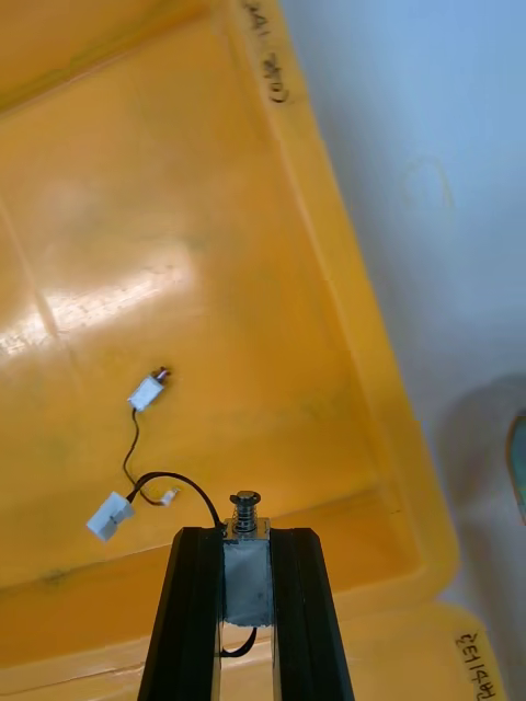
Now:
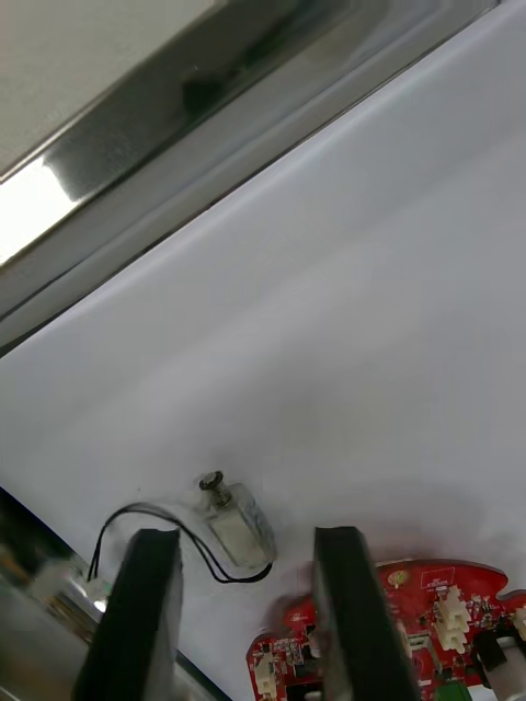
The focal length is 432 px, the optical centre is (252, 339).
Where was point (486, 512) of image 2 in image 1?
out of view
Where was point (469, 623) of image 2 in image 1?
out of view
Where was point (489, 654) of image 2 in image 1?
out of view
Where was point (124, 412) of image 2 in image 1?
out of view
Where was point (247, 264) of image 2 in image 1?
out of view
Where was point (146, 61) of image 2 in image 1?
out of view
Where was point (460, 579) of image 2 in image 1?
out of view
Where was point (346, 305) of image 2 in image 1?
out of view
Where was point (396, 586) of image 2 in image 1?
out of view
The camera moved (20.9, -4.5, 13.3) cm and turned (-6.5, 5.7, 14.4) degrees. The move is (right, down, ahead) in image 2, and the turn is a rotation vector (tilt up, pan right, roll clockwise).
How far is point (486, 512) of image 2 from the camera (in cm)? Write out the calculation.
Match in image 1: out of view, so can't triangulate
Depth by eye: about 13.1 cm
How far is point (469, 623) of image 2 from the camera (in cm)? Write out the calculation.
Match in image 1: out of view, so can't triangulate
Depth by eye: about 13.1 cm
